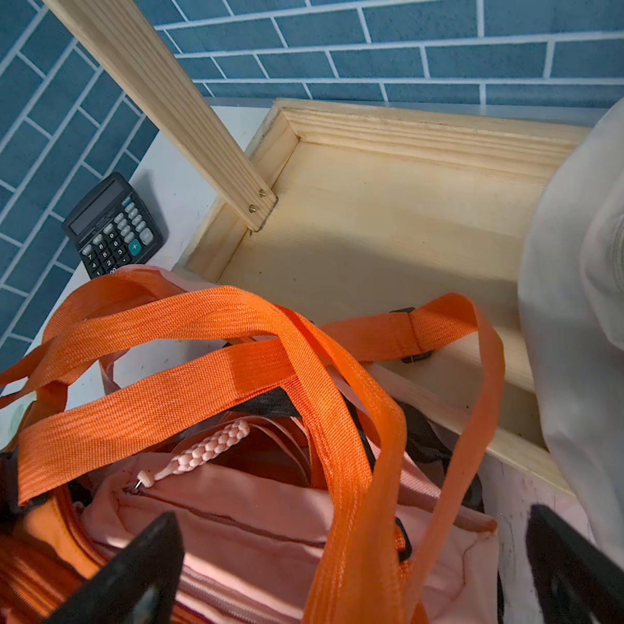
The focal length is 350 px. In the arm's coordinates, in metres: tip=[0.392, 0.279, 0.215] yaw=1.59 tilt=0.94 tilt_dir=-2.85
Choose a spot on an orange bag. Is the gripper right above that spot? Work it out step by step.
Orange bag: pixel (140, 419)
Going straight down, the gripper lands at: (424, 509)
Error right in the picture ≈ -0.146 m
Error up in the picture ≈ 0.043 m
Picture right, in the arm's axes = (cos(yaw), sin(yaw)) = (cos(1.59), sin(1.59)) = (-0.019, 1.000)
Picture up, in the arm's axes = (-sin(yaw), cos(yaw)) = (-1.000, -0.019)
Move = error right · picture right + error up · picture up = -0.146 · (-0.019, 1.000) + 0.043 · (-1.000, -0.019) = (-0.040, -0.147) m
Target = tip + move = (0.392, 0.279) + (-0.040, -0.147) = (0.352, 0.132) m
Distance to move = √((-0.040)² + (-0.147)²) = 0.152 m
Lined up (within 0.02 m)? 0.152 ≥ 0.02, so no
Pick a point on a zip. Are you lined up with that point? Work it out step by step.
Zip: pixel (622, 267)
Going straight down, the gripper lands at: (424, 509)
Error right in the picture ≈ 0.128 m
Error up in the picture ≈ 0.124 m
Picture right, in the arm's axes = (cos(yaw), sin(yaw)) = (cos(1.59), sin(1.59)) = (-0.019, 1.000)
Picture up, in the arm's axes = (-sin(yaw), cos(yaw)) = (-1.000, -0.019)
Move = error right · picture right + error up · picture up = 0.128 · (-0.019, 1.000) + 0.124 · (-1.000, -0.019) = (-0.126, 0.126) m
Target = tip + move = (0.392, 0.279) + (-0.126, 0.126) = (0.266, 0.405) m
Distance to move = √((-0.126)² + 0.126²) = 0.178 m
Lined up (within 0.02 m)? 0.178 ≥ 0.02, so no
